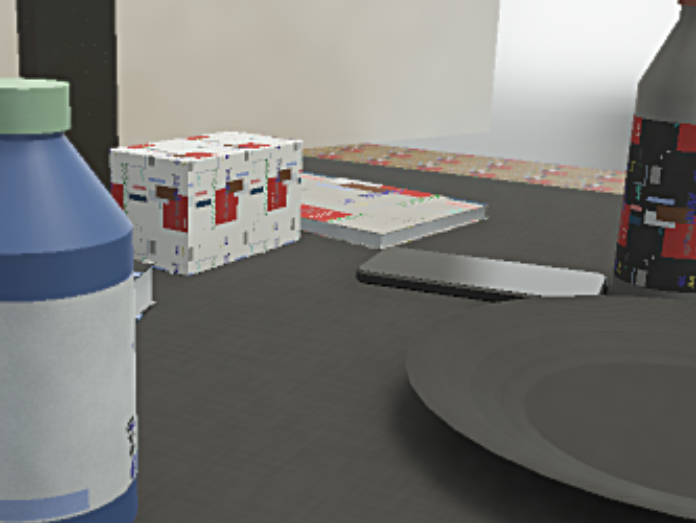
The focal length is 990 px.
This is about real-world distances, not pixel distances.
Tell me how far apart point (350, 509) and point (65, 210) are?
144 mm

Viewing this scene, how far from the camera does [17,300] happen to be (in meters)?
0.278

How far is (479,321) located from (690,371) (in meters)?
0.104

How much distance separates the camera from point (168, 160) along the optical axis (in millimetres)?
606

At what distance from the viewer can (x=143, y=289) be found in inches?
21.35

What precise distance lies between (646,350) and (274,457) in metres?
0.218

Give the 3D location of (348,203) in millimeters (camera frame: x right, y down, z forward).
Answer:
(0, -46, 797)

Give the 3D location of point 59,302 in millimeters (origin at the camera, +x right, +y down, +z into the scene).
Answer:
(-83, 12, 283)

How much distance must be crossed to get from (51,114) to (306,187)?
0.572m

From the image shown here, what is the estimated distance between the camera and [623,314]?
1.722 ft

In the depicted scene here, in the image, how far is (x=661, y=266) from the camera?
57.9 centimetres

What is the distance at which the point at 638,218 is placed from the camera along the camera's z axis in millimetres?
583

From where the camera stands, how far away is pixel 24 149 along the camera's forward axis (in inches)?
11.27

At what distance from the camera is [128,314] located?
1.015 feet
